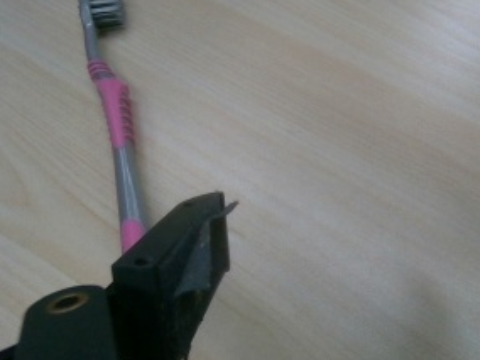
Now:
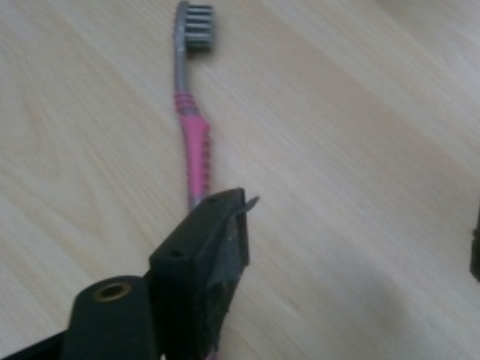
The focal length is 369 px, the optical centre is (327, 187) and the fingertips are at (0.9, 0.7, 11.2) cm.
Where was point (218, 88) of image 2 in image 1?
[134, 57]
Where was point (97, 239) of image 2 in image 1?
[26, 211]
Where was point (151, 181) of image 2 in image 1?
[76, 148]
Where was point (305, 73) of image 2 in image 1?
[220, 32]
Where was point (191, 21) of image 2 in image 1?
out of view
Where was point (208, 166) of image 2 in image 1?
[130, 122]
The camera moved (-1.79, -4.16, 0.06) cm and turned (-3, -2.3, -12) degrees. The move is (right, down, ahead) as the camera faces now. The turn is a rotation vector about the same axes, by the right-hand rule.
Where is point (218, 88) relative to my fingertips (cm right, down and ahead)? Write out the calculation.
Match in image 1: (134, 57)
Lens distortion: small
With the camera's turn undone = (134, 57) rotated by (3, 2.3, 12) degrees = (181, 1)
Parallax in y = 1 − 88 = -87 px
Pixels from centre = 1 − 187 = -186 px
Depth = (focal length × move down − pixels from centre × move ahead) / parallax = (369 × (-4.16) − (-186) × 0.06) / (-87) = (-1535.04 − (-11.16)) / (-87) = -1523.88 / (-87) = 17.5 cm
Right of the camera = (x − centre x) × depth / focal length = (218 − 327) × 17.5 / 369 = -5.2 cm
Down from the camera = (y − centre y) × depth / focal length = (88 − 187) × 17.5 / 369 = -4.7 cm
From the fingertips = (right, down, depth) − fingertips = (-5.2, -4.7, 17.5) − (0.9, 0.7, 11.2) = (-6.1, -5.4, 6.3) cm
Is that point where the fingertips would close? no
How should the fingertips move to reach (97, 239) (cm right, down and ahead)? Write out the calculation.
Match in image 1: (26, 211)
Lens distortion: small
With the camera's turn undone = (26, 211) rotated by (3, 2.3, 12) degrees = (53, 132)
Parallax in y = 132 − 239 = -107 px
Pixels from centre = 132 − 187 = -55 px
Depth = (focal length × move down − pixels from centre × move ahead) / parallax = (369 × (-4.16) − (-55) × 0.06) / (-107) = (-1535.04 − (-3.3)) / (-107) = -1531.74 / (-107) = 14.3 cm
Right of the camera = (x − centre x) × depth / focal length = (97 − 327) × 14.3 / 369 = -8.9 cm
Down from the camera = (y − centre y) × depth / focal length = (239 − 187) × 14.3 / 369 = 2.0 cm
From the fingertips = (right, down, depth) − fingertips = (-8.9, 2.0, 14.3) − (0.9, 0.7, 11.2) = (-9.8, 1.3, 3.1) cm
Is that point where the fingertips would close? no
